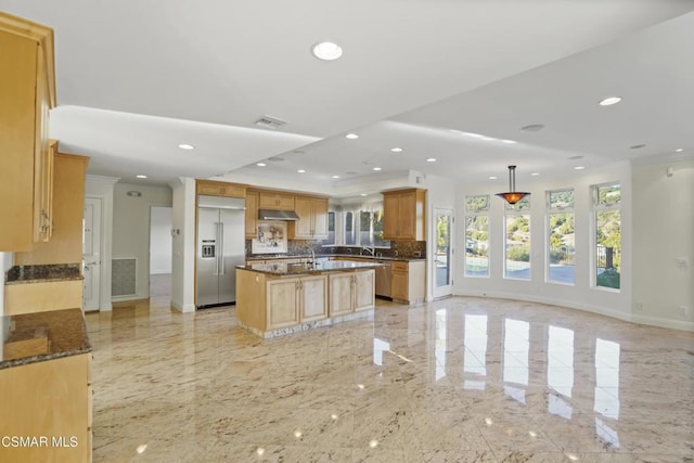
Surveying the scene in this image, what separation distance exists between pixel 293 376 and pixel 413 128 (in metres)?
3.03

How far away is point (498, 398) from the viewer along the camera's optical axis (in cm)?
295

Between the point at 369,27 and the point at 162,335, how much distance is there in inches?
185

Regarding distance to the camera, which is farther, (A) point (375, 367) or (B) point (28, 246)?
(A) point (375, 367)

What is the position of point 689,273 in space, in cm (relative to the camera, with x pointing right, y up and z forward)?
(520, -64, 512)

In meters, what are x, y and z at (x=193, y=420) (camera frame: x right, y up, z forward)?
(-1.17, -1.44, 2.57)

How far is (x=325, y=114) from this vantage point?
2865 millimetres

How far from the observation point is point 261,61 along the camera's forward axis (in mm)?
2020

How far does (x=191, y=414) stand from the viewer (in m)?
2.64

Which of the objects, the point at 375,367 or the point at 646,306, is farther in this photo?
the point at 646,306

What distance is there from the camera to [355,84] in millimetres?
2287

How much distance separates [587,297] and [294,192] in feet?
20.8

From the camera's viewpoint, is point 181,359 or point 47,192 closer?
point 47,192

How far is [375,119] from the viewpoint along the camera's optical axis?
2.98 m

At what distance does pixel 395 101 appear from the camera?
2566 mm

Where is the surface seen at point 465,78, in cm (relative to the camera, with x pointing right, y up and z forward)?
(76, 98, 216)

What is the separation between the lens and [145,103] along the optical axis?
104 inches

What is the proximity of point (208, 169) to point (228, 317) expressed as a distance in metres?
2.45

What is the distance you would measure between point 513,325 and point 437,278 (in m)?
2.24

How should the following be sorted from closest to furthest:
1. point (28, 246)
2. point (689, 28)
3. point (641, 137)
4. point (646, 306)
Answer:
point (28, 246)
point (689, 28)
point (641, 137)
point (646, 306)

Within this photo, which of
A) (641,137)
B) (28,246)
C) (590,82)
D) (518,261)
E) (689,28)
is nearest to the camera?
(28,246)

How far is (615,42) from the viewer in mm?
2178

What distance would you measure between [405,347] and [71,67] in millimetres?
4104
